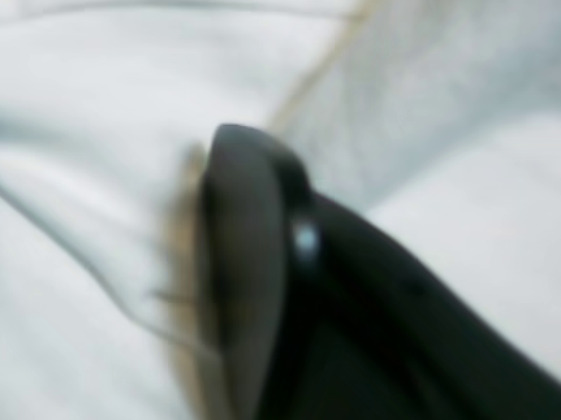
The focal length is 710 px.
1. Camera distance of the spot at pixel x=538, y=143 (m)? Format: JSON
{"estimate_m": 0.144}
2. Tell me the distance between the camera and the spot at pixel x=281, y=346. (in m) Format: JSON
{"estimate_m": 0.091}
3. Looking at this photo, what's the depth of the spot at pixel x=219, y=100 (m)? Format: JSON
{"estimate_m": 0.129}
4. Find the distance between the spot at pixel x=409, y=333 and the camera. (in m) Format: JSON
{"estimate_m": 0.077}
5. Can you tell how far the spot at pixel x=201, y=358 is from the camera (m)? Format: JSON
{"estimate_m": 0.119}
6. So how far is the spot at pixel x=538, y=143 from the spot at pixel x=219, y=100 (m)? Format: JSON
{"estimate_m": 0.057}
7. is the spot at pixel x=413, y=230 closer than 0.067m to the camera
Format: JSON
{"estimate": false}
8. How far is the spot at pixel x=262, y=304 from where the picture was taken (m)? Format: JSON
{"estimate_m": 0.094}
